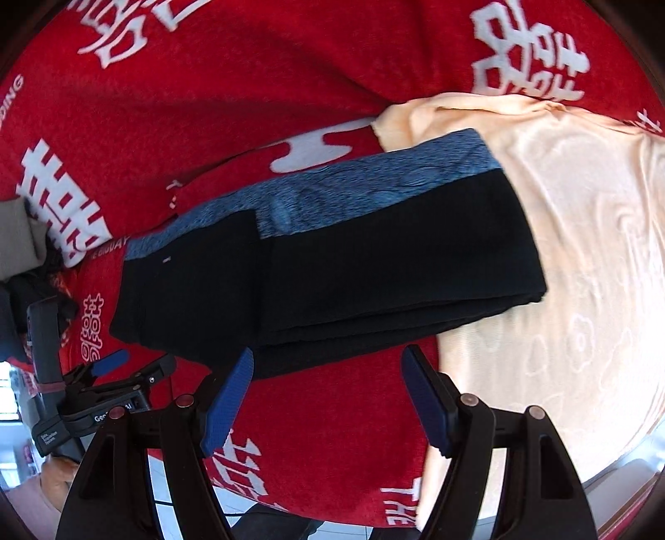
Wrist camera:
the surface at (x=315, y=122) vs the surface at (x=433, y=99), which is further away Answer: the surface at (x=315, y=122)
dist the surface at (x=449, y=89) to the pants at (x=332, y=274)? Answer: 24.2 cm
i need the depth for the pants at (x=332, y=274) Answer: 19.8 cm
